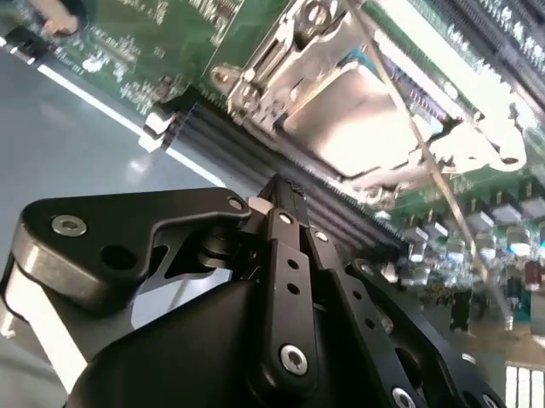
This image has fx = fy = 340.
In this picture, how far from the camera is the spot at pixel <254, 269>? In millimetres, please. Roughly is fine. Spell it out.

Ninety-six millimetres.

Find the distance between the spot at pixel <477, 191> and the camera. In millimetres, please. Roughly is fine. Spell it out.

One hundred thirty-two millimetres.

Relative to the camera, is the spot at pixel <275, 254> farther off than the spot at pixel <334, 228>? Reply YES or NO.

NO.

If I drew a straight line from the spot at pixel <334, 228> to the spot at pixel <275, 254>, how long would it be? In millimetres, please. Roughly is fine. Spell it out.

One hundred fifteen millimetres.

What's the distance between the spot at pixel <438, 189> and the spot at pixel <254, 269>? In millimetres, please. Roughly is fine. Spell it out.

Ninety millimetres.

Need depth of the spot at pixel <438, 189> from the camera. In millimetres, please. Roughly is fine. Spell it out.

One hundred forty millimetres.

Report the depth value at the spot at pixel <147, 163>. In millimetres, please. Roughly is fine. Spell it out.

One hundred seventy-five millimetres.

the depth at the spot at pixel <231, 297>? In millimetres, please. Roughly is fine. Spell it out.

Seventy-nine millimetres.

